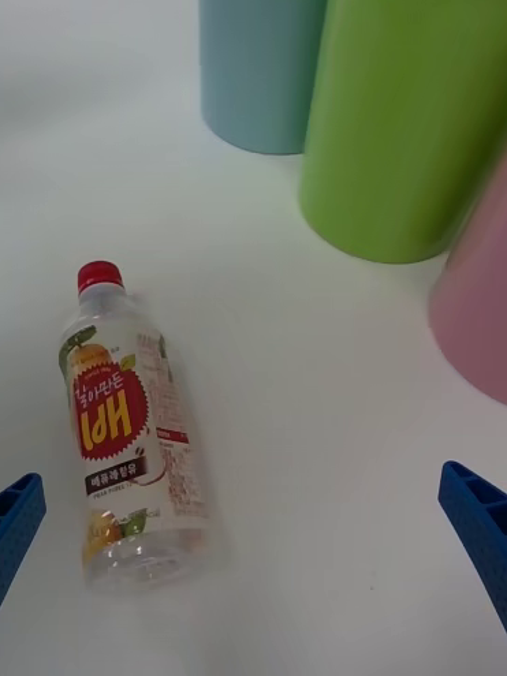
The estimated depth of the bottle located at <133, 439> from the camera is 283 mm.
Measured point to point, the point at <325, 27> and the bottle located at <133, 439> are 300 mm apart.
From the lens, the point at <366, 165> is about 388 mm away.
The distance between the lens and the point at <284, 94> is 471 mm.
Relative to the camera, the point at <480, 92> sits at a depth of 325 mm.
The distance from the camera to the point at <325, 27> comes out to 363 mm.
